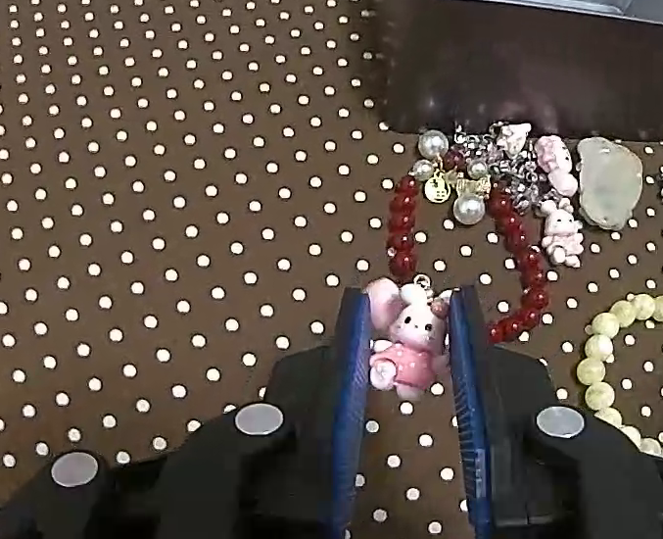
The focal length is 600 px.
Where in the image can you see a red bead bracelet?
(515, 253)

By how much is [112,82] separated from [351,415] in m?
0.192

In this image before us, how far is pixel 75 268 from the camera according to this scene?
0.626 ft

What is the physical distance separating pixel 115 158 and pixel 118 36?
6.4cm

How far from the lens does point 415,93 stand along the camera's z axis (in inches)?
8.29

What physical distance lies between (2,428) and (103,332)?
0.047m

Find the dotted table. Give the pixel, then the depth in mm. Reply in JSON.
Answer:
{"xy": [68, 184], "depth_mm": 205}

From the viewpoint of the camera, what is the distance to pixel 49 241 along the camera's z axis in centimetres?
19.4

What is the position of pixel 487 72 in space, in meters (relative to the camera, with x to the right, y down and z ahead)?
(0.054, -0.069, 0.199)

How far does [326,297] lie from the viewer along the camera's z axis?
0.198m

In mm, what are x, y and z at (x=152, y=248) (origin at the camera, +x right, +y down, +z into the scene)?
(-60, -5, 198)

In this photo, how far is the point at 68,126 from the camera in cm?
21.4

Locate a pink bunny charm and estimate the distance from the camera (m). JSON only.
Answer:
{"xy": [406, 337], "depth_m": 0.127}

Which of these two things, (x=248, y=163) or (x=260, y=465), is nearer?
(x=260, y=465)

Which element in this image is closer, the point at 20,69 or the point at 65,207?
the point at 65,207

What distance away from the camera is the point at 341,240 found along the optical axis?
207 mm

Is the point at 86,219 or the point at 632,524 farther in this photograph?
the point at 86,219

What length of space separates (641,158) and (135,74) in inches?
8.67

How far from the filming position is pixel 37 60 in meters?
0.226

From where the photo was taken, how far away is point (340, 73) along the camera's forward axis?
0.240 m
